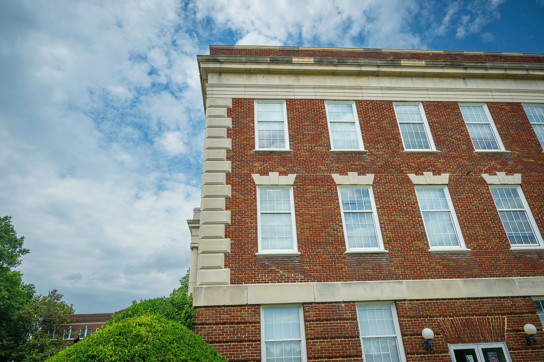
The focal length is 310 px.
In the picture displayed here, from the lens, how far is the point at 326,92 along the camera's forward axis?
13.2 metres

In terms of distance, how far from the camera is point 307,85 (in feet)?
43.5

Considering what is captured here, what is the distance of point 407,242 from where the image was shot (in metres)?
10.9

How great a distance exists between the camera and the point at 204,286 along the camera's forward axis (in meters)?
9.73

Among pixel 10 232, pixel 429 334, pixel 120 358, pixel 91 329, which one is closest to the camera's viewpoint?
pixel 120 358

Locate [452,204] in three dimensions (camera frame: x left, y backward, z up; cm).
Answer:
(-682, -1167, -88)

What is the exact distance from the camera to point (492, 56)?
49.2ft

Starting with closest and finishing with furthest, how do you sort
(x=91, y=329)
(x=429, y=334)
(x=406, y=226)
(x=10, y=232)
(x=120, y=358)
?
(x=120, y=358) → (x=429, y=334) → (x=406, y=226) → (x=10, y=232) → (x=91, y=329)

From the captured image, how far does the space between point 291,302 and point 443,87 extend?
37.7 ft

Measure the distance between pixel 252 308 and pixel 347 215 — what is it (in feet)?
15.2

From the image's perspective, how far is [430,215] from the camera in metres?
11.5

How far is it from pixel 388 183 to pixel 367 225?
6.34 feet

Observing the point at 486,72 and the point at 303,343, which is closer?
the point at 303,343

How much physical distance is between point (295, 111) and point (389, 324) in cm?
848

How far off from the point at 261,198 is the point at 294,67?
6.02m

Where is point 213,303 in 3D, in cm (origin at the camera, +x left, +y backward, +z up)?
(180, -954, -378)

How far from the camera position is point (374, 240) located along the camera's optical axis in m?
11.0

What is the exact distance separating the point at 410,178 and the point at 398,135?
1.98 metres

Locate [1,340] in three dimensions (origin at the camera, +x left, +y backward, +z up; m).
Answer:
(26.95, -30.77, -15.88)

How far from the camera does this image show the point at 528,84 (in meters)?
14.5

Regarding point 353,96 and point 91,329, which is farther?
point 91,329

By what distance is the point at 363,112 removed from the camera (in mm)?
13055

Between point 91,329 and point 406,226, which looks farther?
point 91,329
